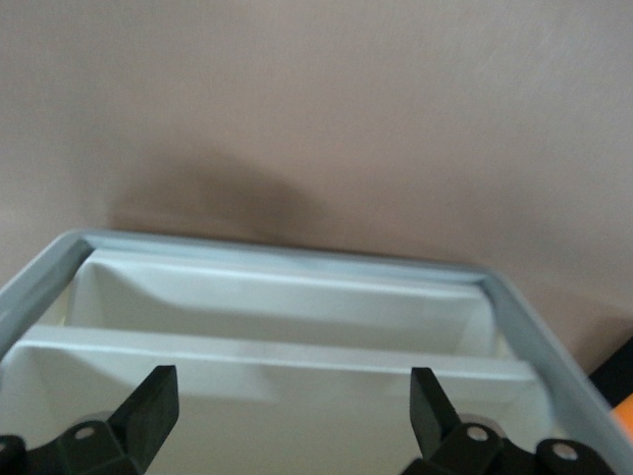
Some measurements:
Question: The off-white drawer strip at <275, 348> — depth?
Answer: 19 cm

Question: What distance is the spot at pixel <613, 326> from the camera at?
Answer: 30 cm

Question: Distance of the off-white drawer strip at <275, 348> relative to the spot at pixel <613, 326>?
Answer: 27 cm

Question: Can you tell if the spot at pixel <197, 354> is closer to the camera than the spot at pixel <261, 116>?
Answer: yes

